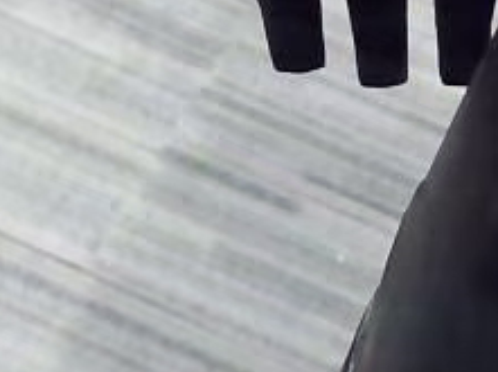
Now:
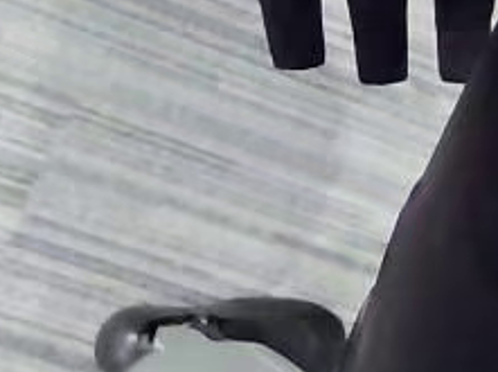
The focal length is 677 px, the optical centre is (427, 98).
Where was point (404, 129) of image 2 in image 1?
hidden
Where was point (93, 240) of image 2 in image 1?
[252, 94]
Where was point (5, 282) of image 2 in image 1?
[186, 118]
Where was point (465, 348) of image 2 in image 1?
on the gripper
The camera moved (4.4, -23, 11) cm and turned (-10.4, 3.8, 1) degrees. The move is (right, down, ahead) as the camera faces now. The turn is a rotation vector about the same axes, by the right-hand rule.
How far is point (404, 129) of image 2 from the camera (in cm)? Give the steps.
In image 1: hidden, so can't triangulate
Depth by eye ≈ 61.8 cm
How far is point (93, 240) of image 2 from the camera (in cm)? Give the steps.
In image 1: (252, 94)
Lens distortion: small
Corrected for the turn = (252, 94) rotated by (10.4, -3.8, -1) degrees = (198, -28)
Shift in y = -28 − 240 = -268 px
Pixels from centre = -28 − 98 = -126 px
Depth = (focal length × move down − pixels from centre × move ahead) / shift = (677 × (-23) − (-126) × 11) / (-268) = (-15571 − (-1386)) / (-268) = -14185 / (-268) = 52.9 cm
